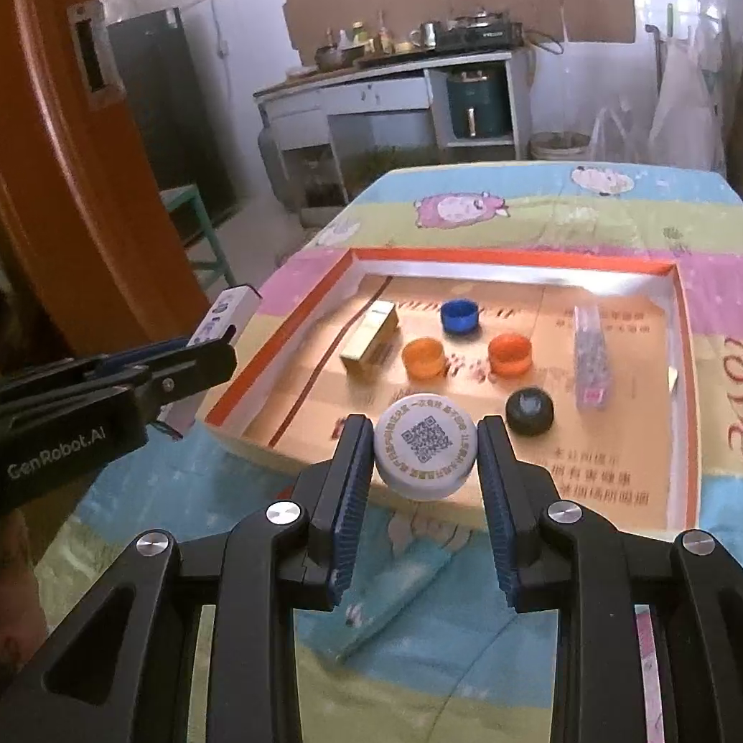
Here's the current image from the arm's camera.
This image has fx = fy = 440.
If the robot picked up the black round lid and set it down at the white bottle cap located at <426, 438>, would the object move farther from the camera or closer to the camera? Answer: closer
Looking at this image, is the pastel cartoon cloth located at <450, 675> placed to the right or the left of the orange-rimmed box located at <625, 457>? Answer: left
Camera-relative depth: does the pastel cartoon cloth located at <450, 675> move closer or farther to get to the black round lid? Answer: farther
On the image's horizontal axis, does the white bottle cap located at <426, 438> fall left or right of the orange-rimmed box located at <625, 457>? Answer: left
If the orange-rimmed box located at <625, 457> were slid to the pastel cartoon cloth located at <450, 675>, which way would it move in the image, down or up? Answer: down
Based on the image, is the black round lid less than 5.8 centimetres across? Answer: yes
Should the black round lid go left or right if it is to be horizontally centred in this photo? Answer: left
